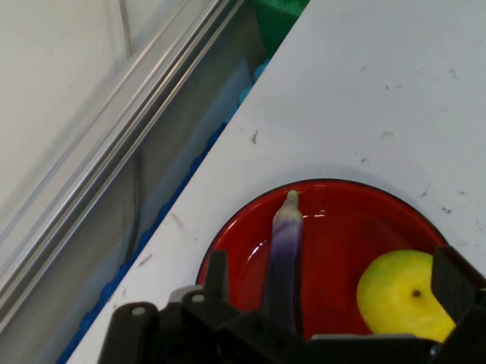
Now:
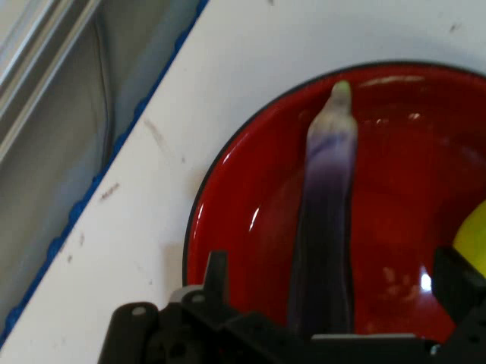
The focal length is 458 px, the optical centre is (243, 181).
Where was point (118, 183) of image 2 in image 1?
[151, 254]
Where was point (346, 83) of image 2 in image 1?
[295, 191]
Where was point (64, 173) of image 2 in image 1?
[96, 264]
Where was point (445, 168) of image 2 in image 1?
[358, 244]
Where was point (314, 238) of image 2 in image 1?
[275, 283]
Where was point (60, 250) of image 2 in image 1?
[108, 300]
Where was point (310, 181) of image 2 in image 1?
[274, 249]
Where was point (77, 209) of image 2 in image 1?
[106, 290]
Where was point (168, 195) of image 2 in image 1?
[184, 262]
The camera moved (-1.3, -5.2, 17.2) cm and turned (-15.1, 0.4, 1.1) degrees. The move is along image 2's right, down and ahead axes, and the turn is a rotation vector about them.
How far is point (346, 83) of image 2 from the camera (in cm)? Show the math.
Match in image 1: (295, 191)
Lens distortion: small
Corrected for the turn = (295, 191) rotated by (15.1, -0.4, -1.1) degrees = (292, 67)
Parallax in x = 292 - 346 = -54 px
Pixels from centre = 292 - 243 = 49 px
Depth = (focal length × move right - pixels from centre × move ahead) / parallax = (458 × (-1.3) - 49 × 17.2) / (-54) = (-595.4 - 842.8) / (-54) = -1438.2 / (-54) = 26.6 cm
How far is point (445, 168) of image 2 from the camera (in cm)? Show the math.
Match in image 1: (358, 244)
Lens distortion: small
Corrected for the turn = (358, 244) rotated by (15.1, -0.4, -1.1) degrees = (355, 120)
Parallax in x = 355 - 445 = -90 px
Pixels from centre = 355 - 243 = 112 px
Depth = (focal length × move right - pixels from centre × move ahead) / parallax = (458 × (-1.3) - 112 × 17.2) / (-90) = (-595.4 - 1926.4) / (-90) = -2521.8 / (-90) = 28.0 cm
